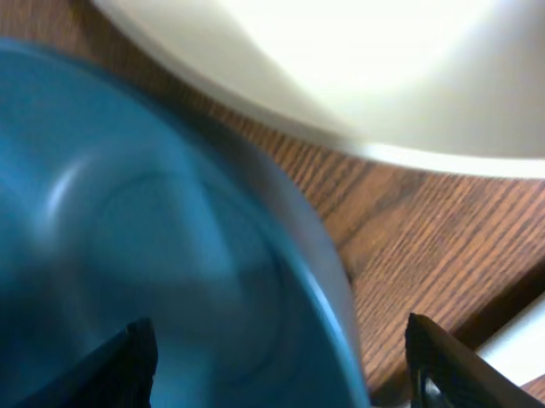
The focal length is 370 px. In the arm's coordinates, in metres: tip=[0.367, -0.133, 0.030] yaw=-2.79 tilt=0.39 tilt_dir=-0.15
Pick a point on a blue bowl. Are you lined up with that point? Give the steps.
Blue bowl: pixel (105, 214)
Where the gripper would land: (304, 283)
Gap right in the image: about -0.084 m
Gap up in the image: about 0.016 m
Image right, in the arm's axes = (cos(yaw), sin(yaw)) = (cos(-2.79), sin(-2.79)) = (-0.939, -0.344)
Image up, in the arm's axes = (-sin(yaw), cos(yaw)) = (0.344, -0.939)
Move = gap right * image right + gap up * image up = -0.084 * (-0.939, -0.344) + 0.016 * (0.344, -0.939) = (0.084, 0.014) m
Target = tip + move = (0.367, -0.133) + (0.084, 0.014) = (0.451, -0.119) m
Distance to move = sqrt(0.084^2 + 0.014^2) = 0.085 m
Lined up (within 0.02 m)? 0.085 >= 0.02, so no
